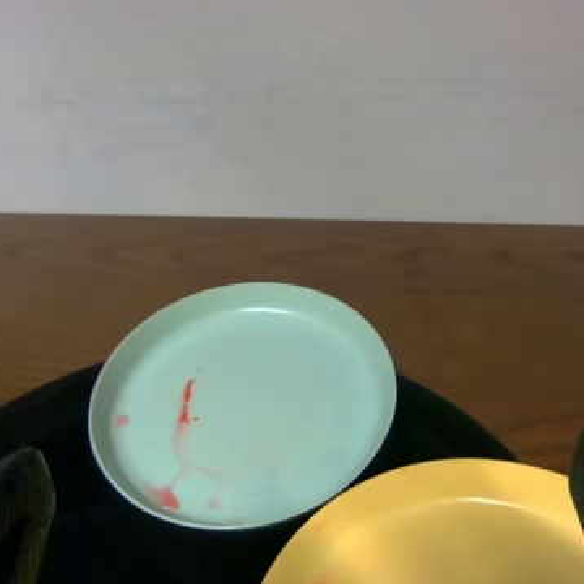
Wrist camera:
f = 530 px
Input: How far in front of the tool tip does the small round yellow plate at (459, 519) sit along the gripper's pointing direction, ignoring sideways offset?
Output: 0.124 m.
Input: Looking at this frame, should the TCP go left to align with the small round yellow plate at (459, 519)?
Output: No.
